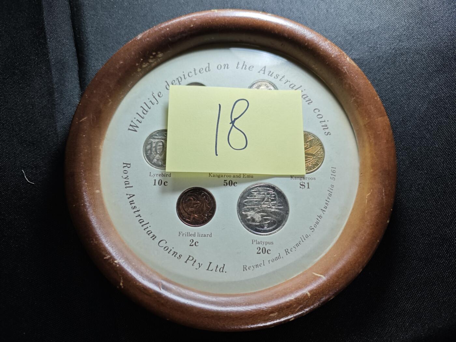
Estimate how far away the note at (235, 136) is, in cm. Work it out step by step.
Endpoints: (167, 128), (303, 133)
Actual size ≈ 7.6 cm
Apparent size = √((303 − 167)² + (133 − 128)²) = 136 px
Focal length ≈ 320 px
Depth = focal length × actual size ÷ apparent size = 320 × 7.6 ÷ 136 = 17.9 cm
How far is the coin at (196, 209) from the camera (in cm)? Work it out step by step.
Endpoints: (176, 206), (216, 206)
Actual size ≈ 2.2 cm
Apparent size = 216 − 176 = 40 px
Depth = focal length × actual size ÷ apparent size = 320 × 2.2 ÷ 40 = 17.6 cm
